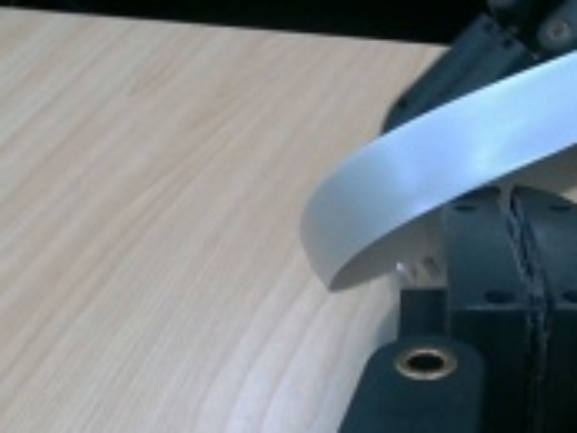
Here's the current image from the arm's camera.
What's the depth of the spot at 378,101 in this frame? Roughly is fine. ~40 cm
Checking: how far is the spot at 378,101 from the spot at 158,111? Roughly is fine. ~12 cm
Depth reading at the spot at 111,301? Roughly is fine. ~33 cm
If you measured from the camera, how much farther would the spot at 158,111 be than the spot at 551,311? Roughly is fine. ~36 cm
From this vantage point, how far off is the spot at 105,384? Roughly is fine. ~30 cm
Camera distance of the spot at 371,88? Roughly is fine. ~41 cm
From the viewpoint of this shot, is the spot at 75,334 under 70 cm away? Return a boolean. true
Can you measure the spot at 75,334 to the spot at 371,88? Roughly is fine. ~20 cm
